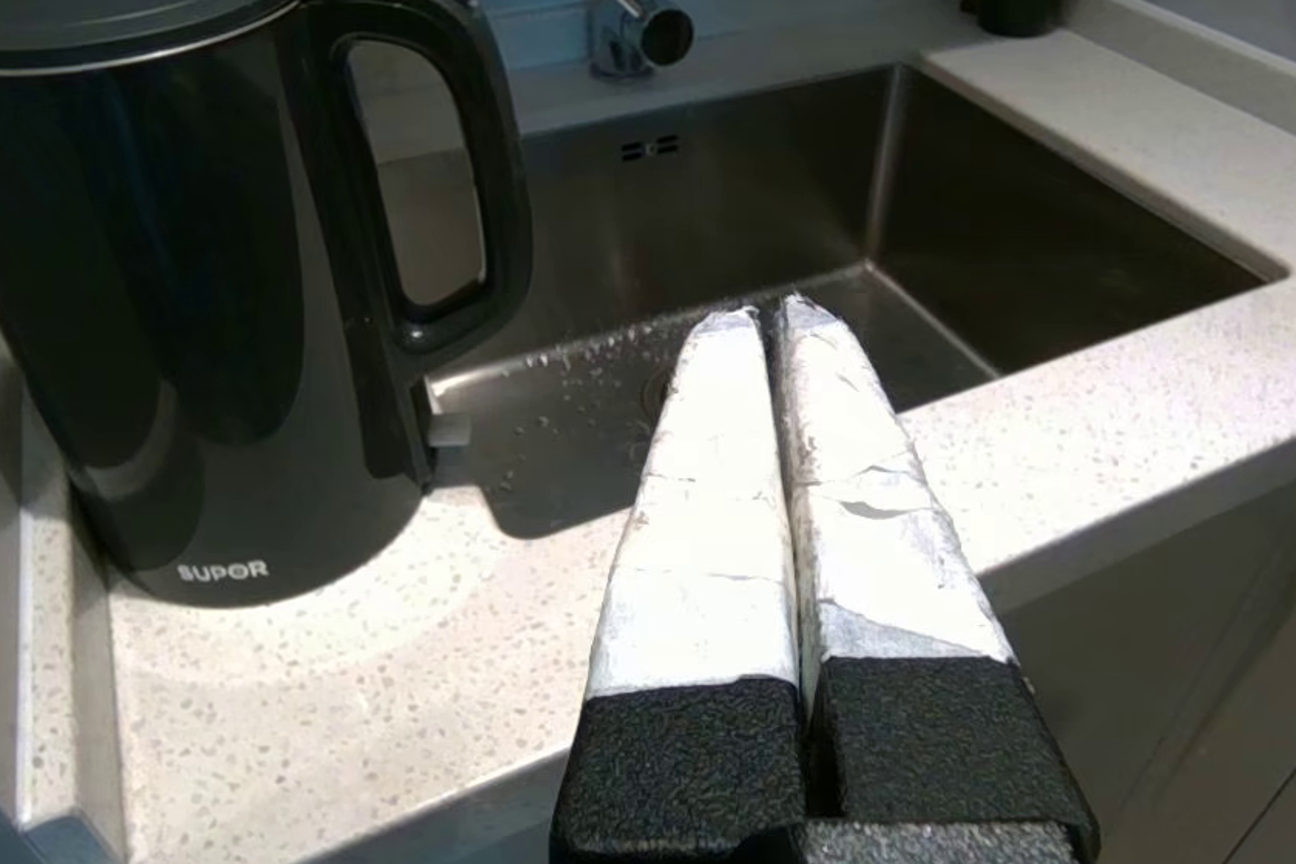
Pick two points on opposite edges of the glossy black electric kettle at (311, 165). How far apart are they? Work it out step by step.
True span ≈ 18.5 cm
Edge pixels: (1, 332), (503, 63)
Span in the image = √((503 − 1)² + (332 − 63)²) = 570 px
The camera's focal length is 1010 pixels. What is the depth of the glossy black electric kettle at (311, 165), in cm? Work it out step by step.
Distance from the camera = focal length × true span ÷ span in the image = 1010 × 18.5 ÷ 570 = 32.8 cm
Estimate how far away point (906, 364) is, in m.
0.80
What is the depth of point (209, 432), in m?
0.35
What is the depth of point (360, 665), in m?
0.38
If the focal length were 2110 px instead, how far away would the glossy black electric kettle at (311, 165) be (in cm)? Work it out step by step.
Distance from the camera = focal length × true span ÷ span in the image = 2110 × 18.5 ÷ 570 = 68.5 cm
